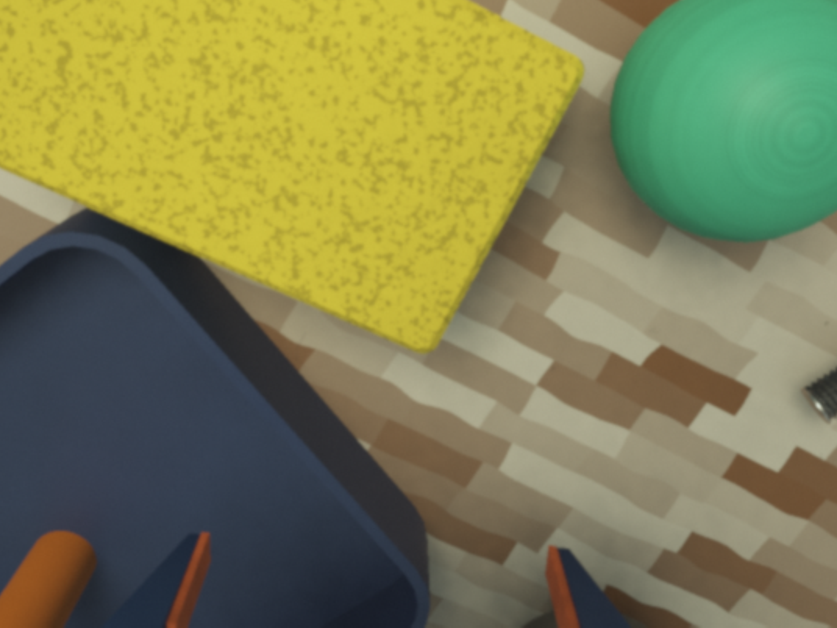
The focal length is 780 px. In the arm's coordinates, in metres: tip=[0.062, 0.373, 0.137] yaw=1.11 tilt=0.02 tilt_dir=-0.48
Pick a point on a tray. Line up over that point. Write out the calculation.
Tray: pixel (138, 447)
Where the gripper would land: (383, 441)
Gap right in the picture: about -0.071 m
Gap up in the picture: about -0.003 m
Picture right, in the arm's axes = (cos(yaw), sin(yaw)) = (cos(1.11), sin(1.11)) = (0.445, 0.896)
Picture up, in the arm's axes = (-sin(yaw), cos(yaw)) = (-0.896, 0.445)
Move = gap right * picture right + gap up * picture up = -0.071 * (0.445, 0.896) + (-0.003) * (-0.896, 0.445) = (-0.029, -0.065) m
New position = tip + move = (0.062, 0.373) + (-0.029, -0.065) = (0.033, 0.308) m
Distance to move = sqrt((-0.029)^2 + (-0.065)^2) = 0.071 m
Already lined up (within 0.02 m)? 0.071 >= 0.02, so no
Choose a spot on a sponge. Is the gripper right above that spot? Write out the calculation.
Sponge: pixel (261, 94)
Where the gripper would land: (383, 441)
Gap right in the picture: about -0.027 m
Gap up in the picture: about 0.105 m
Picture right, in the arm's axes = (cos(yaw), sin(yaw)) = (cos(1.11), sin(1.11)) = (0.445, 0.896)
Picture up, in the arm's axes = (-sin(yaw), cos(yaw)) = (-0.896, 0.445)
Move = gap right * picture right + gap up * picture up = -0.027 * (0.445, 0.896) + 0.105 * (-0.896, 0.445) = (-0.106, 0.023) m
New position = tip + move = (0.062, 0.373) + (-0.106, 0.023) = (-0.044, 0.396) m
Distance to move = sqrt((-0.106)^2 + 0.023^2) = 0.108 m
Lined up (within 0.02 m)? 0.108 >= 0.02, so no
